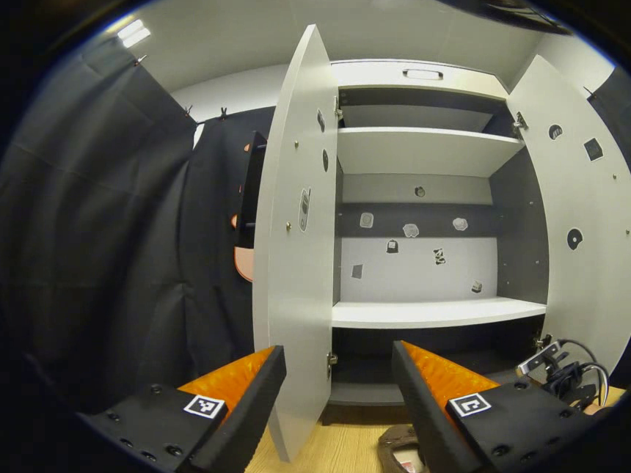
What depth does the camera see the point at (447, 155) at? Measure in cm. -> 54.7
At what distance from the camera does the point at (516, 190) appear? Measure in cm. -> 45.5
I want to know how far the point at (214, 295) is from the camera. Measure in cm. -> 101.8
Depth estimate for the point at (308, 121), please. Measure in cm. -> 26.6
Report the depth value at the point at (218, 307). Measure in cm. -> 101.4
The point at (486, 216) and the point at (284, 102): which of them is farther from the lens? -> point at (486, 216)
